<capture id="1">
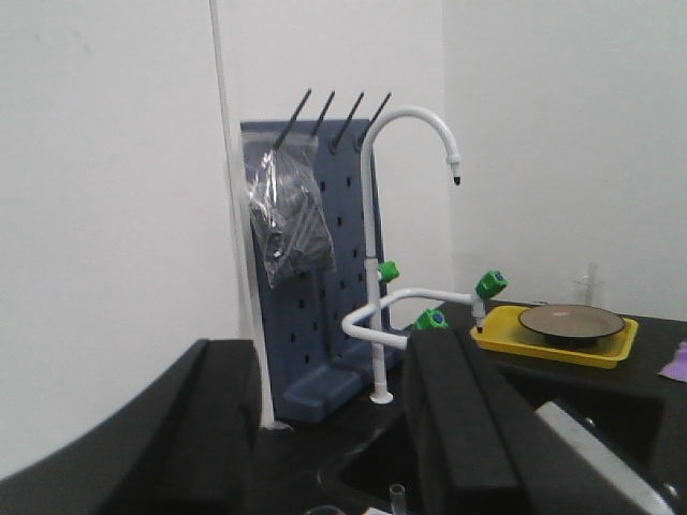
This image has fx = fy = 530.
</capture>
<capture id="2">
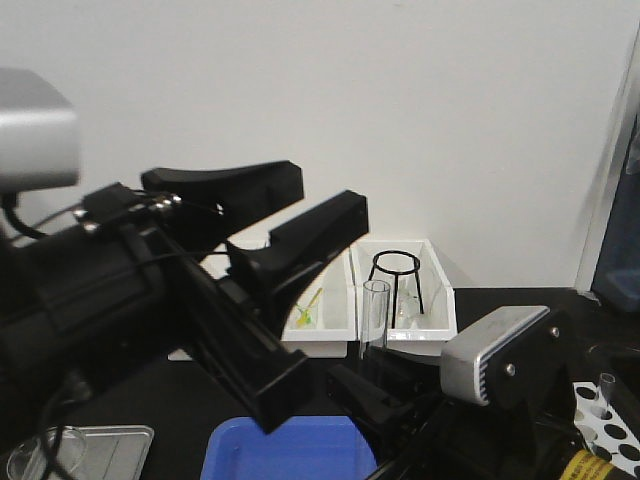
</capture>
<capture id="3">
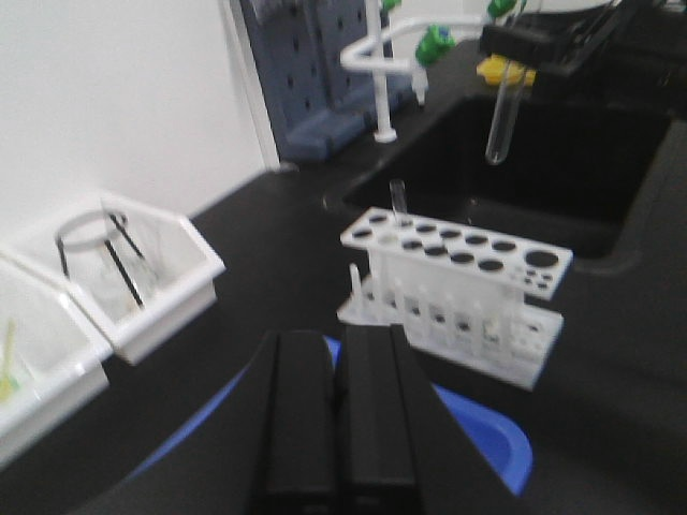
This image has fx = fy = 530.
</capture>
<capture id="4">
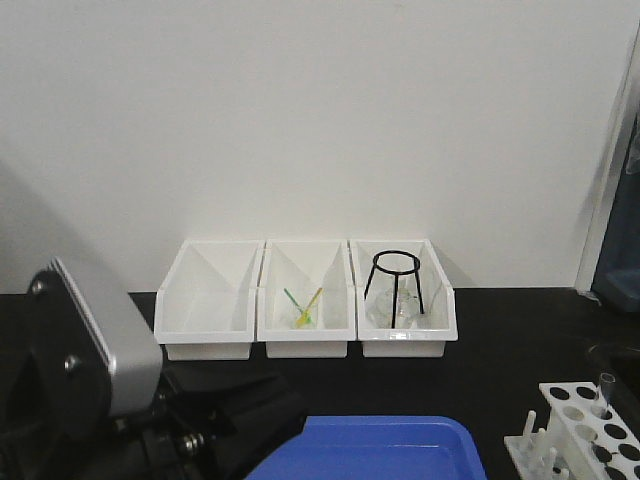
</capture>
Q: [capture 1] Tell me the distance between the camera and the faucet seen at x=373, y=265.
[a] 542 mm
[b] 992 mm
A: b
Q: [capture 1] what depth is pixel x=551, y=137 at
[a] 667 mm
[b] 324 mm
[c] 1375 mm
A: c
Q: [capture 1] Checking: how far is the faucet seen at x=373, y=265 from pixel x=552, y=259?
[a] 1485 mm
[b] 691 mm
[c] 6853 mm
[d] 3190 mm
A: b
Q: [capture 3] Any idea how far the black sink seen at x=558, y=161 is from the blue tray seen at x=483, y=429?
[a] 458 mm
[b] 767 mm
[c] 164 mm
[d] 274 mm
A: b
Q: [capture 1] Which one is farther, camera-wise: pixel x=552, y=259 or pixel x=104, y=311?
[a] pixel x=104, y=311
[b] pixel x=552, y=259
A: b
